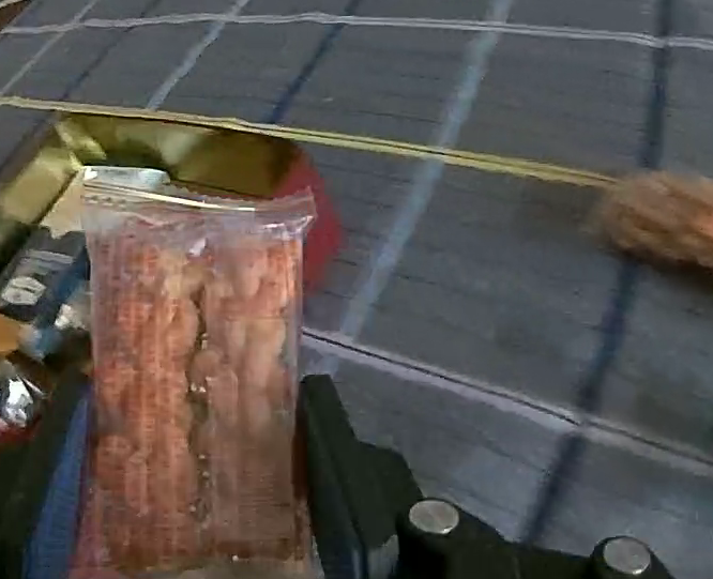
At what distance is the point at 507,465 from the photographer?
0.218 metres

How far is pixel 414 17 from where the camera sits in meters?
0.389

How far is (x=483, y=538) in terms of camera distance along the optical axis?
0.255 feet

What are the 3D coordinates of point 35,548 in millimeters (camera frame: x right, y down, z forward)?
(-37, 33, 69)

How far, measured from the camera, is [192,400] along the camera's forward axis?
0.366 ft

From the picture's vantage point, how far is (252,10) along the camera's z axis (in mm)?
454

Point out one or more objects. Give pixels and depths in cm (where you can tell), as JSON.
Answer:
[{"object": "clear snack packet", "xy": [195, 386]}, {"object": "tabletop", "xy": [527, 119], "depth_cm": 31.0}]

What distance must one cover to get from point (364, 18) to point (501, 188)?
181 mm

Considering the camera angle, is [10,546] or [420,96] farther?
[420,96]

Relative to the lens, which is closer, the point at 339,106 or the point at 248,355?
the point at 248,355

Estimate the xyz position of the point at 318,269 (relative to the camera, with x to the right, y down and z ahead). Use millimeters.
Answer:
(-16, -9, 287)

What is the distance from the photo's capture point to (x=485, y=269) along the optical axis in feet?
0.875

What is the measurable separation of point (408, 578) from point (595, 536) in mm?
145

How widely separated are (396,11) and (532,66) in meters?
0.113

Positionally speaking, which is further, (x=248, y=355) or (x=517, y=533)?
(x=517, y=533)

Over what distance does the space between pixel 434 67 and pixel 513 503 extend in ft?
0.786

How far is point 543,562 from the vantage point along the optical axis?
81 mm

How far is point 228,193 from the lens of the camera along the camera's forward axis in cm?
33.4
